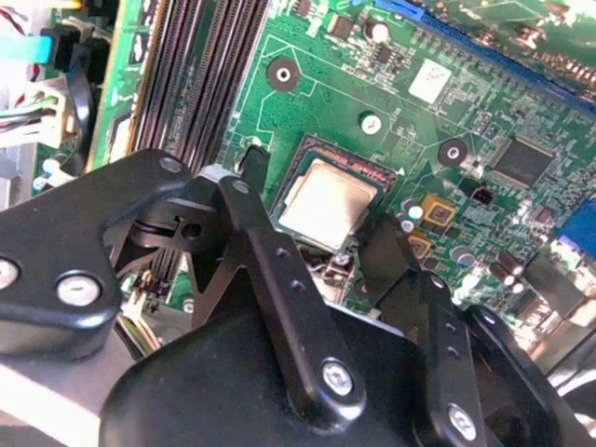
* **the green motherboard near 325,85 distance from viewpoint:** 13.8 cm
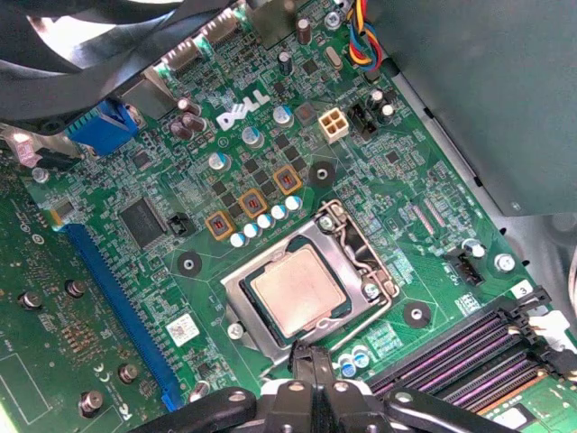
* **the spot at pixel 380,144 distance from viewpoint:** 16.2 cm
